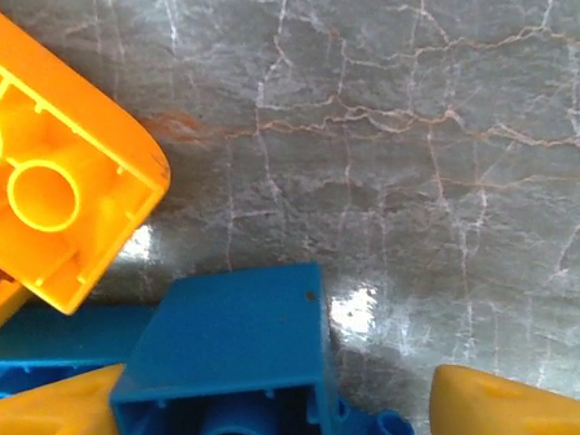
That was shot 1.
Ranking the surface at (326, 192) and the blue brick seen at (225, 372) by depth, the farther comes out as the surface at (326, 192).
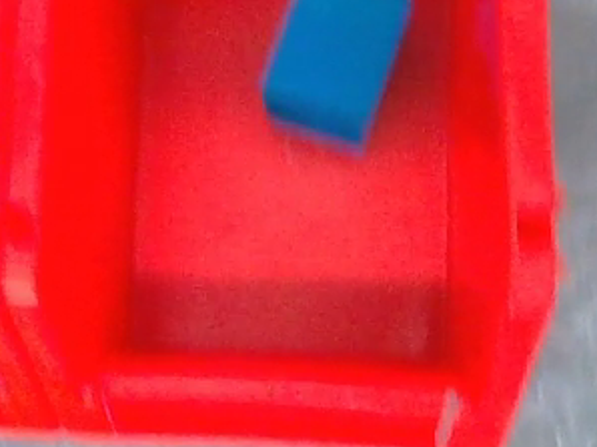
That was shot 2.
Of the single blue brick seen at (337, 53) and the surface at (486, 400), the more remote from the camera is the single blue brick seen at (337, 53).
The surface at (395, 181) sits 25.0 centimetres from the camera.
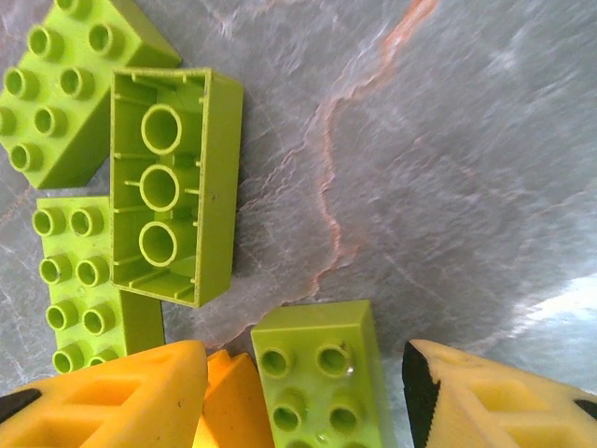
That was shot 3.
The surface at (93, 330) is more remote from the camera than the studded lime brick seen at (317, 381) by 2.6 centimetres.
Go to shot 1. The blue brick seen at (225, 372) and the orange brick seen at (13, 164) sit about 5.1 centimetres from each other.
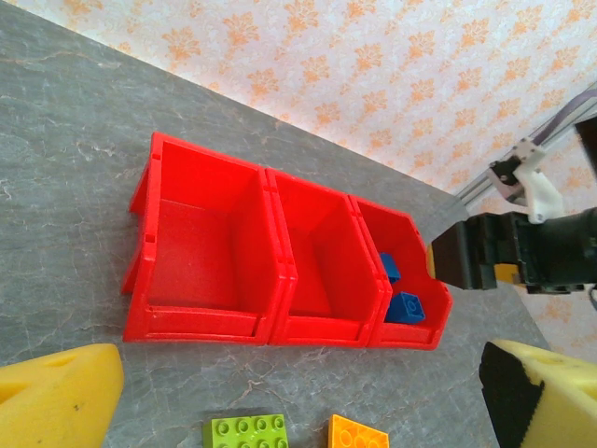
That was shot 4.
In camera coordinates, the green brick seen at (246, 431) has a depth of 27.5 centimetres.
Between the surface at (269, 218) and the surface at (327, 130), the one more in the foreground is the surface at (269, 218).
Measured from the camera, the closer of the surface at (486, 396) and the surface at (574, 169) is the surface at (486, 396).
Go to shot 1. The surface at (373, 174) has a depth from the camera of 10.4 centimetres.
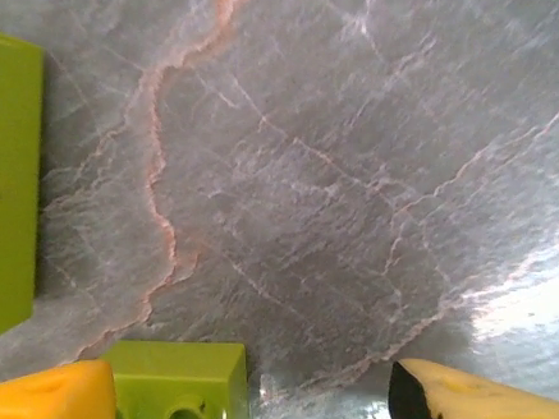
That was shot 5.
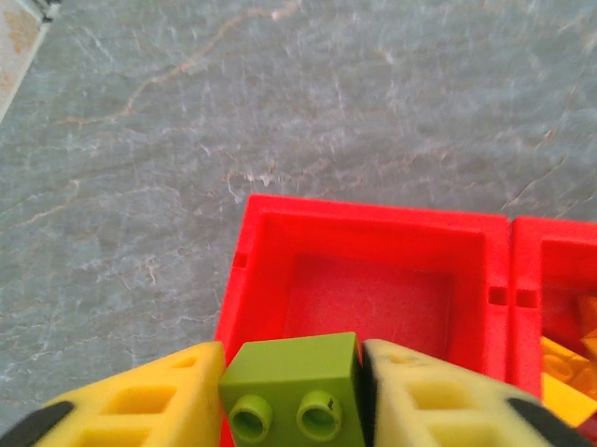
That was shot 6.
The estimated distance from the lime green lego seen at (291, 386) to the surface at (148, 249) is 23.1 centimetres.
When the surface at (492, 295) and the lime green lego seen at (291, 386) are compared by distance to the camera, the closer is the lime green lego seen at (291, 386).
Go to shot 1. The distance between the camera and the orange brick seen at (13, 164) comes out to 8.6 centimetres.
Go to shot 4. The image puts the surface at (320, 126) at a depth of 72.1 centimetres.
